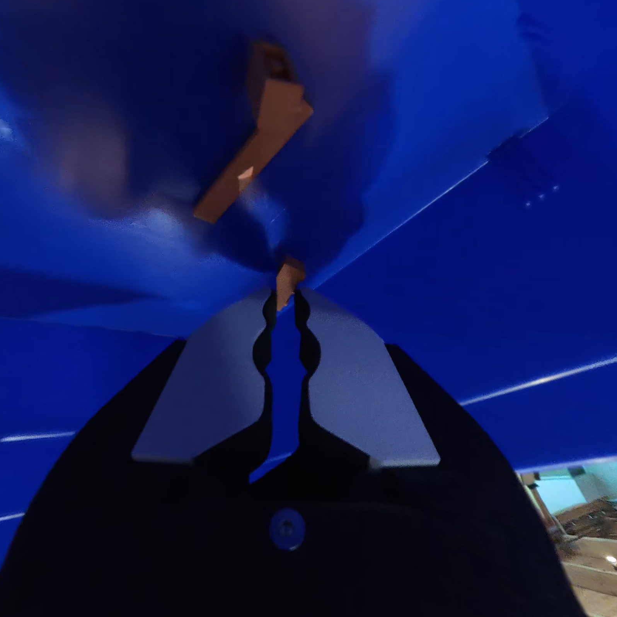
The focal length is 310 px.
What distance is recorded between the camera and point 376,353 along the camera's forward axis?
9.4cm

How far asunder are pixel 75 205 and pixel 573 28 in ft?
0.421

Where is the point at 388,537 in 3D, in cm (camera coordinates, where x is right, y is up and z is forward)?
(1.2, -3.6, 5.0)

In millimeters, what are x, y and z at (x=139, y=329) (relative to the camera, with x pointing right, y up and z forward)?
(-91, -11, 160)

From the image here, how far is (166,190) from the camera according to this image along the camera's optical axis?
0.308 feet

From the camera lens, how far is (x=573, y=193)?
102mm

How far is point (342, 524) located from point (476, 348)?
86 mm

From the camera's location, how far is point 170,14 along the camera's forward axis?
0.197 ft

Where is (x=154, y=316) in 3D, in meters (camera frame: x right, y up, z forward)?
(-0.080, -0.004, 0.154)

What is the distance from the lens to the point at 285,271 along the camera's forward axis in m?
0.129

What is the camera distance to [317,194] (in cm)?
11.2

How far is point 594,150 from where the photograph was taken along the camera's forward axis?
9.9 centimetres

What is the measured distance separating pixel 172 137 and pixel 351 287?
0.099 meters

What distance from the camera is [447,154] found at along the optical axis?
0.111 meters

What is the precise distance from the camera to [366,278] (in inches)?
5.85

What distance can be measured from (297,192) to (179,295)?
75 mm

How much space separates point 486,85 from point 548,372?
8.7 centimetres

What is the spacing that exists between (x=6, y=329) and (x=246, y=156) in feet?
0.416
